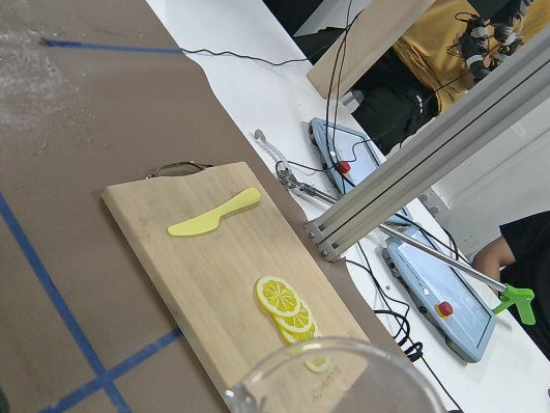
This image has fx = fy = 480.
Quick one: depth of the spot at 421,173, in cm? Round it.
60 centimetres
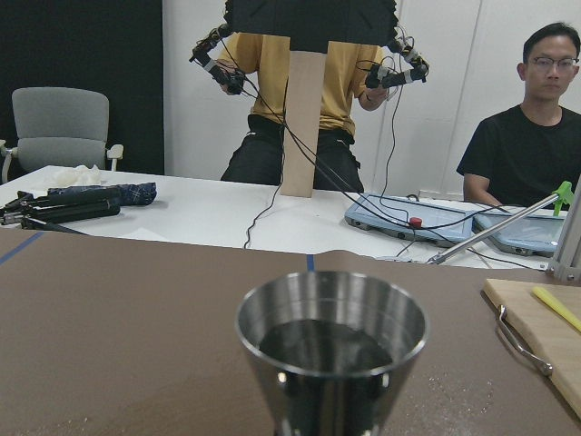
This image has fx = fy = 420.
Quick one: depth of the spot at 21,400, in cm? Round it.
34 centimetres
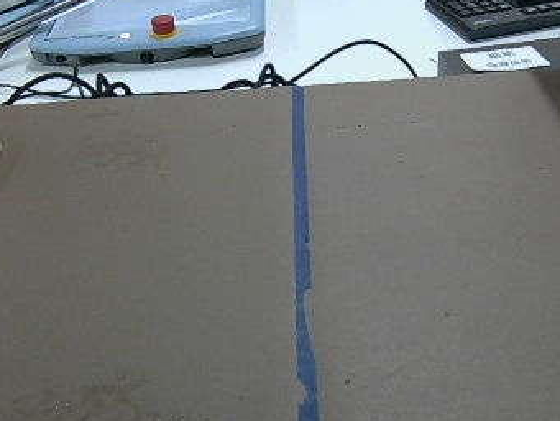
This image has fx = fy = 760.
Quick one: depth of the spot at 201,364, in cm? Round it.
41 centimetres
